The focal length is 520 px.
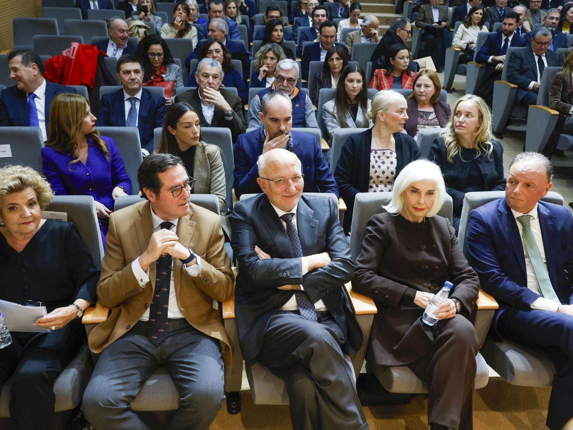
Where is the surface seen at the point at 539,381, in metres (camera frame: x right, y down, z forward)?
(0.97, 0.63, 2.00)

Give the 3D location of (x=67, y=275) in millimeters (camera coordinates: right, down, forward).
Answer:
(-874, 240, 2060)

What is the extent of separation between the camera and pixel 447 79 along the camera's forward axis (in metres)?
6.59

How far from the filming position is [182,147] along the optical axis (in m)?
2.75

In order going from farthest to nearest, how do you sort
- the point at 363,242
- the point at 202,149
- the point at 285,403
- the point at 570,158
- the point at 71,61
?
the point at 570,158 > the point at 71,61 > the point at 202,149 > the point at 363,242 > the point at 285,403

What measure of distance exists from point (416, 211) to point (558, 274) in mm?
711

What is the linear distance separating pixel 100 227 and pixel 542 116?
3706mm

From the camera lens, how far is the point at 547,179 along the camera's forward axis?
2.26 metres

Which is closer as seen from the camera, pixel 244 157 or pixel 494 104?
pixel 244 157

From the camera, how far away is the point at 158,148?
2752 millimetres

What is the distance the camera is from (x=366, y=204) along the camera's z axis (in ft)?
7.50

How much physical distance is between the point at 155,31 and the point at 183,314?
16.0 ft

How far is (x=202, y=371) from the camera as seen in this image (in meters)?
1.86

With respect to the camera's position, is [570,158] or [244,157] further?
[570,158]

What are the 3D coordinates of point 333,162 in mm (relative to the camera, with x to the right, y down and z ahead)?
(289, -322, 3193)

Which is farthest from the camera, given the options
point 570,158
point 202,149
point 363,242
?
point 570,158

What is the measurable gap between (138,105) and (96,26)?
103 inches

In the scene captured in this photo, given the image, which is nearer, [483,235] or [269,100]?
[483,235]

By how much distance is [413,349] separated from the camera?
6.53 ft

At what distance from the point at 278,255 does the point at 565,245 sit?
127 centimetres

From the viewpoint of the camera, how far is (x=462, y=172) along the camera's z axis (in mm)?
2937

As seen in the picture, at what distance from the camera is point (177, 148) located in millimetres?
2753

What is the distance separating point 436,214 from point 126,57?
242 centimetres
